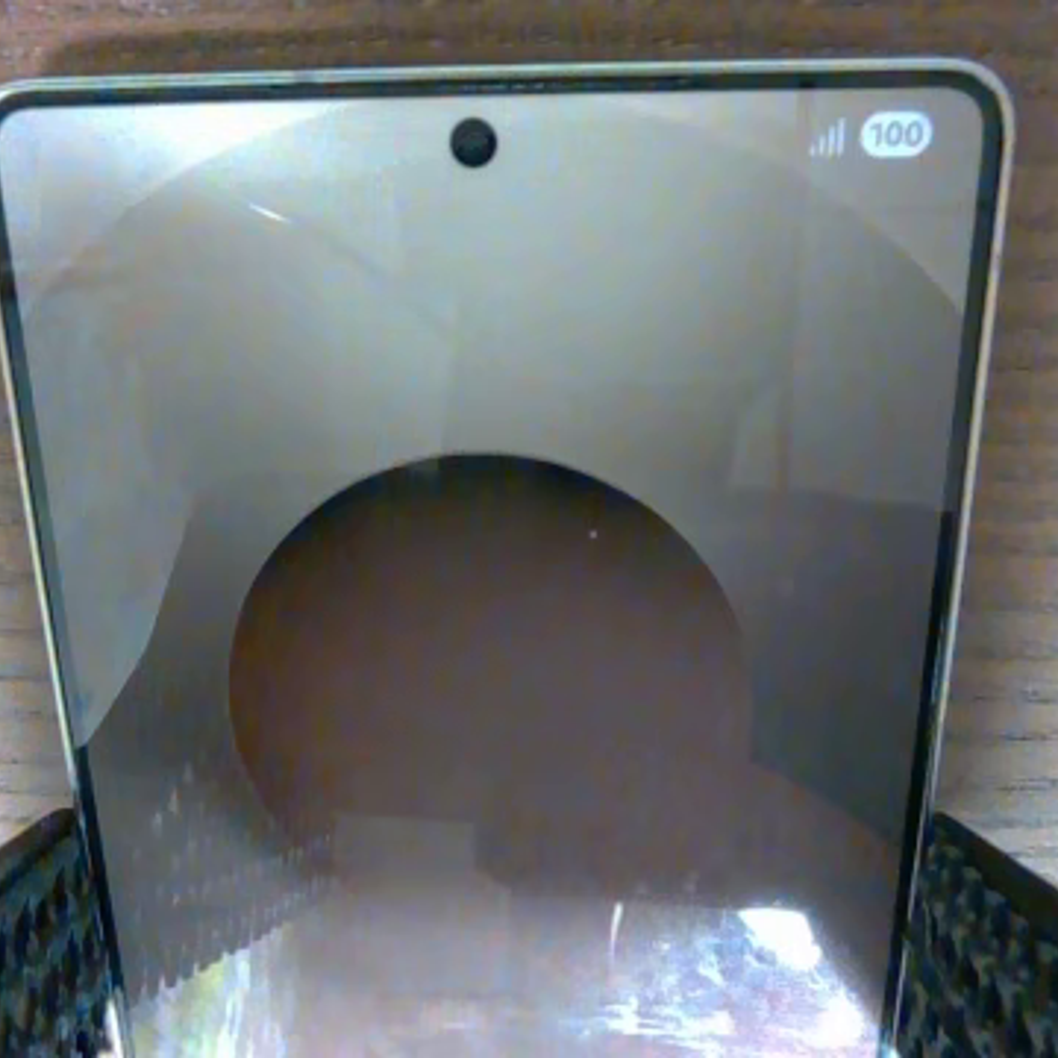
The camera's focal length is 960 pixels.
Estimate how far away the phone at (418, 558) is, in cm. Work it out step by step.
Actual span: about 8.1 cm
Opposite edges: (36, 558), (959, 558)
Span in pixels = 959 - 36 = 923 px
Depth = focal length * actual span / span in pixels = 960 * 8.1 / 923 = 8.4 cm
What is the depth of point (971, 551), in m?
0.087
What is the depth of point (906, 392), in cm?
7.8
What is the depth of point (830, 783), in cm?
8.8
